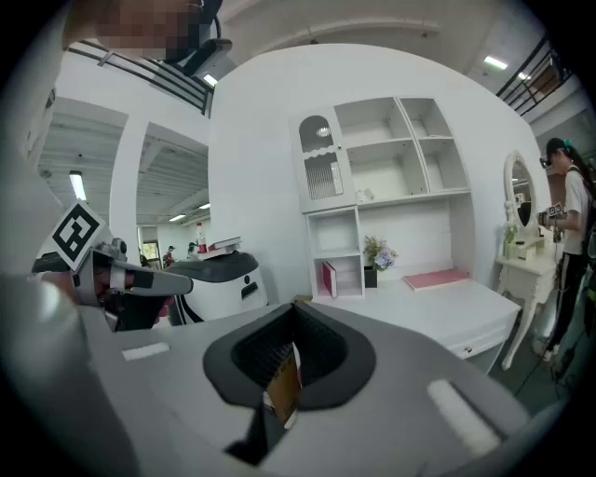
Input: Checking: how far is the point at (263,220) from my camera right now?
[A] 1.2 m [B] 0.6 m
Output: A
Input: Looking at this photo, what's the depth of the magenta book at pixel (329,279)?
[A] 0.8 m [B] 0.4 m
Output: A
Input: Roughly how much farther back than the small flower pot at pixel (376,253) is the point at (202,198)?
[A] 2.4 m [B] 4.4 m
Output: A
